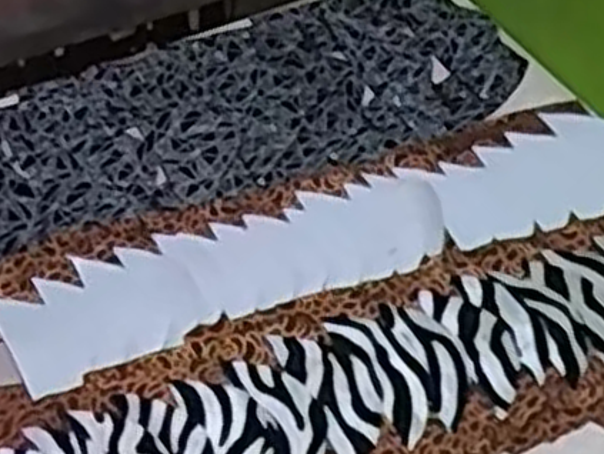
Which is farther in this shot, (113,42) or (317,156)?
(113,42)

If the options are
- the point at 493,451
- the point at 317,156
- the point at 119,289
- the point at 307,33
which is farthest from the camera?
the point at 307,33

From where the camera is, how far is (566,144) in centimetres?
81.0

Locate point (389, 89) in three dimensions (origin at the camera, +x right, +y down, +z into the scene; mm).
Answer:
(71, -113, 855)

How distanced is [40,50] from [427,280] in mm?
442

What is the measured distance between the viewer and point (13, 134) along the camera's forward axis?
2.623 ft

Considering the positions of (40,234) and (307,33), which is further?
(307,33)

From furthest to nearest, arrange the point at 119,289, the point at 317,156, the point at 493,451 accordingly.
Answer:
the point at 317,156 → the point at 119,289 → the point at 493,451

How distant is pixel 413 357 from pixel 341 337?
47 mm

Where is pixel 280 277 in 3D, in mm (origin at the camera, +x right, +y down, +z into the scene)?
(-15, 34, 711)

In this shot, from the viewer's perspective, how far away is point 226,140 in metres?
0.811

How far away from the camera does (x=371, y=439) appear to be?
2.092 ft

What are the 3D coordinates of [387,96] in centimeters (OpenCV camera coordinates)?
(7.0, -10.7, 84.8)

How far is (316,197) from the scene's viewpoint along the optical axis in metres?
0.768

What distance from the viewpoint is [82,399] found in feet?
2.141

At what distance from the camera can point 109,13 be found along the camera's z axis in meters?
0.971

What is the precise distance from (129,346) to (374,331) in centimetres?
16.0

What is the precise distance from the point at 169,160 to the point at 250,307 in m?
0.162

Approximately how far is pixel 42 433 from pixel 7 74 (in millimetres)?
418

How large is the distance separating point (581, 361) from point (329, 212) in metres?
0.203

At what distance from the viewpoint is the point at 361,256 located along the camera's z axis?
724mm

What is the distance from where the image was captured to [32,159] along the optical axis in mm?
792

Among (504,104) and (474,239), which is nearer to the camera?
(474,239)
